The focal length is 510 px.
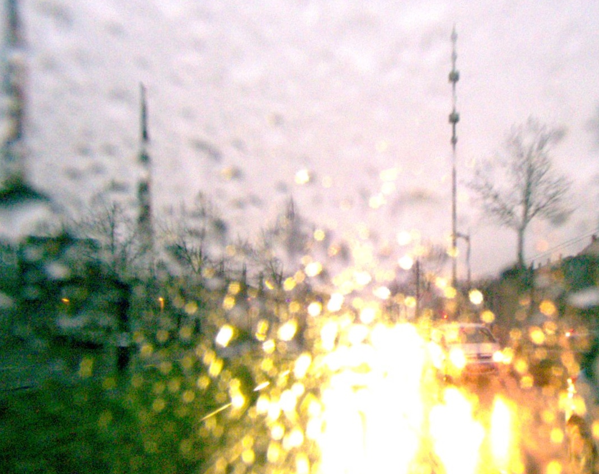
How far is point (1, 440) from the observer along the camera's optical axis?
23.8 ft

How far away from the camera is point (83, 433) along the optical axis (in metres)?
7.66

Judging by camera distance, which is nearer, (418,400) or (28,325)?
(418,400)

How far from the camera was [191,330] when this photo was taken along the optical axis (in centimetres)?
4950

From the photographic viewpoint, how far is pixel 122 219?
43.8m

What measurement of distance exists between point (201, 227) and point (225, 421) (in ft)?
102

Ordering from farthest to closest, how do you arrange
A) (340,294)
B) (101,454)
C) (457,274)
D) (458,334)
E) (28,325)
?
(28,325) → (457,274) → (340,294) → (458,334) → (101,454)

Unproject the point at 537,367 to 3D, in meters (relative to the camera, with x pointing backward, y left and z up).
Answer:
(-15.68, -7.97, -4.25)

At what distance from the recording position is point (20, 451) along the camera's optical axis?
21.0 feet

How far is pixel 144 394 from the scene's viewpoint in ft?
37.8

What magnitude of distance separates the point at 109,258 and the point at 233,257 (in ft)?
34.5

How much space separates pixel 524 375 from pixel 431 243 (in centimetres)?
3164

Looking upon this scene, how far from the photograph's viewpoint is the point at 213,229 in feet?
137

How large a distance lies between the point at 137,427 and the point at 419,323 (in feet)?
151

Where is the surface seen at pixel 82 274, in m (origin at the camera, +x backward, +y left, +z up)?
(-35.47, 13.84, -2.67)

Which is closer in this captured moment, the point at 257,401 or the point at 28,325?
the point at 257,401

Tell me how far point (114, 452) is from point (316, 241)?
3313 centimetres

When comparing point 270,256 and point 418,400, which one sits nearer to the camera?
point 418,400

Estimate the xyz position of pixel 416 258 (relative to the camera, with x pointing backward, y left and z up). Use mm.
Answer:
(-45519, -10778, -1906)

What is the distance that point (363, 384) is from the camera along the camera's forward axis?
1464 centimetres

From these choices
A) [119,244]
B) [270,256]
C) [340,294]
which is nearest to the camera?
[340,294]

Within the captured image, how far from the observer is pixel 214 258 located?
131 feet

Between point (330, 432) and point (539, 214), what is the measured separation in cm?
1383
